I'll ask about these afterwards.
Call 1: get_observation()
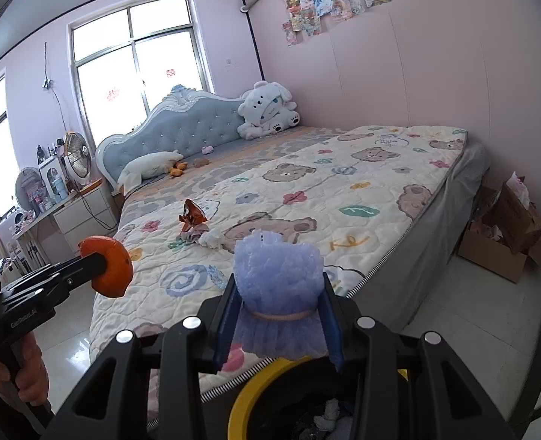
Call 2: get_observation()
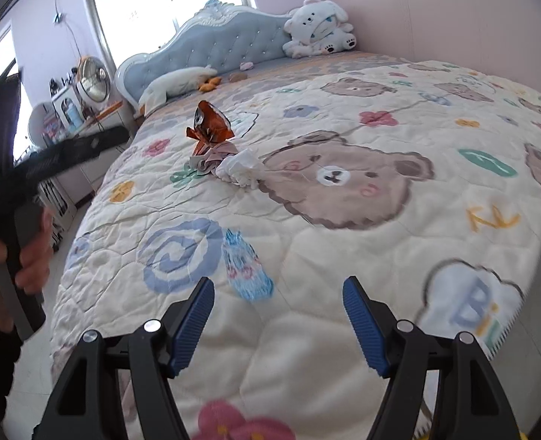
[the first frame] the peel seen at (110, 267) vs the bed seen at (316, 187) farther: bed
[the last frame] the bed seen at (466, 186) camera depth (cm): 20.5
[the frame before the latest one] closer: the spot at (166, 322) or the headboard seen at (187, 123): spot at (166, 322)
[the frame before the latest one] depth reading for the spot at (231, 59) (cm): 217.8
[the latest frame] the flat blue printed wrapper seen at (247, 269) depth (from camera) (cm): 19.4
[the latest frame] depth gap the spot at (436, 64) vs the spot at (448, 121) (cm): 49.6
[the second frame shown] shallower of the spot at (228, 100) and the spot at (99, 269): spot at (99, 269)
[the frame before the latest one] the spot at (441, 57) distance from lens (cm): 82.2
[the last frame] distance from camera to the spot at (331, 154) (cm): 31.7
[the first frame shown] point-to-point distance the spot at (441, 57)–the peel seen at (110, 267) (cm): 166.3
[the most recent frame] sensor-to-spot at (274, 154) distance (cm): 35.3
